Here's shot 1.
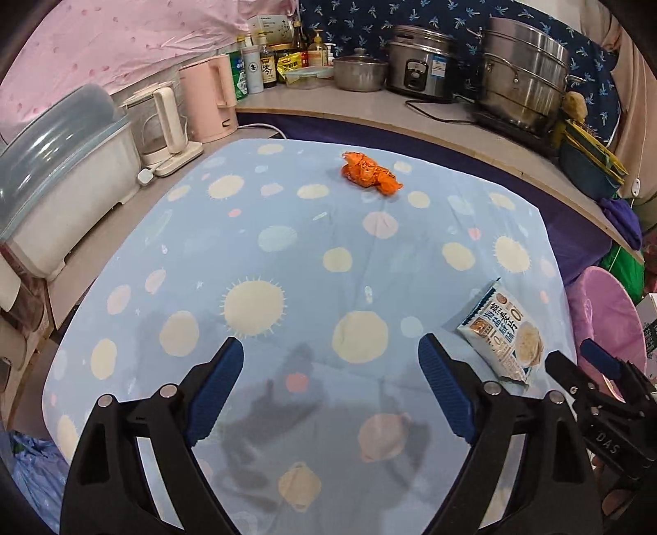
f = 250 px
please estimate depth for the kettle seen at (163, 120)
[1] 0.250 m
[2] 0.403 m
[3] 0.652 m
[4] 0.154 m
[2]
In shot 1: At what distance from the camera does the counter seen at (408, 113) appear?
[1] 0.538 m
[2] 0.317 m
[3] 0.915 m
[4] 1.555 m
[1]
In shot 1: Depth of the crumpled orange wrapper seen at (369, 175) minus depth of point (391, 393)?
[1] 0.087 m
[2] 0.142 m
[2]
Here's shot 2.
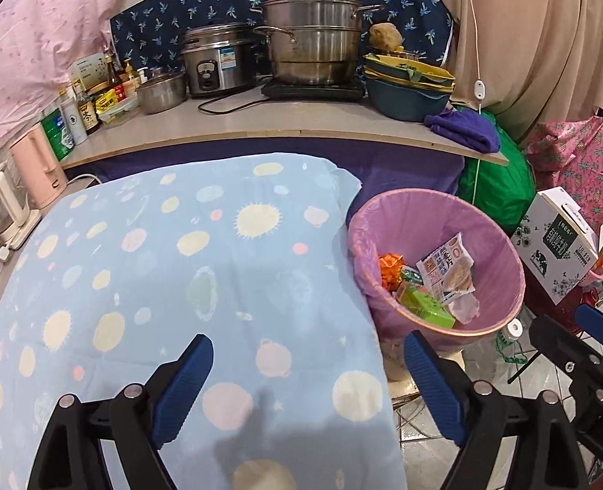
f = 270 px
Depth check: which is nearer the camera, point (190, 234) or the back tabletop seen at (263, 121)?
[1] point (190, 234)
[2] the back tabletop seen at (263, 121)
[1]
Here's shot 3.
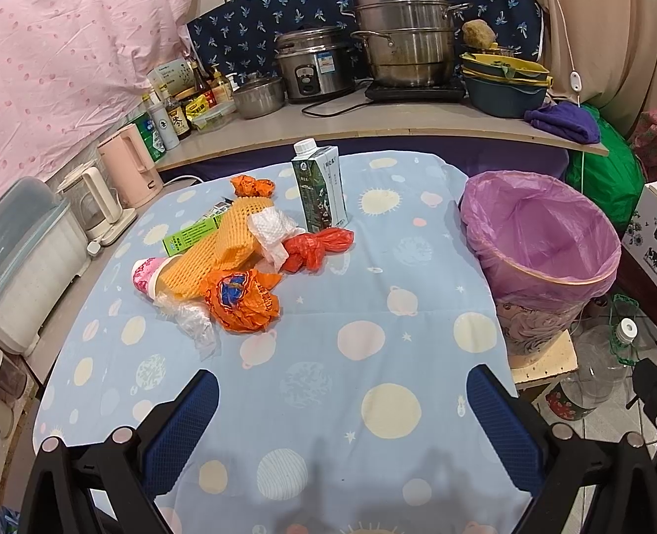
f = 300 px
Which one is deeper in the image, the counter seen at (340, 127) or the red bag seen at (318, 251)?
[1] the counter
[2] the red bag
[1]
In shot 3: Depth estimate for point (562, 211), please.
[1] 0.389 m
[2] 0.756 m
[1]
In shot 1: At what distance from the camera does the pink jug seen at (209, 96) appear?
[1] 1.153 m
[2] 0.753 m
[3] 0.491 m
[3]
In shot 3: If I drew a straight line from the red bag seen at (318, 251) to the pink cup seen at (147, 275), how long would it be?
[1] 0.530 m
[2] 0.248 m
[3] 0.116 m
[2]
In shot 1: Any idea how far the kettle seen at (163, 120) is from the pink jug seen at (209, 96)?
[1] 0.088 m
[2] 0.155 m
[2]
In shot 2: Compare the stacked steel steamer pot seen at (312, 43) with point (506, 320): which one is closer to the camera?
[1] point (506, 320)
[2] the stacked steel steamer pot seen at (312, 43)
[1]
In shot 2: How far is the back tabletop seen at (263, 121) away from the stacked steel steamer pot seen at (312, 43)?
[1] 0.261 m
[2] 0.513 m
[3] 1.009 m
[1]
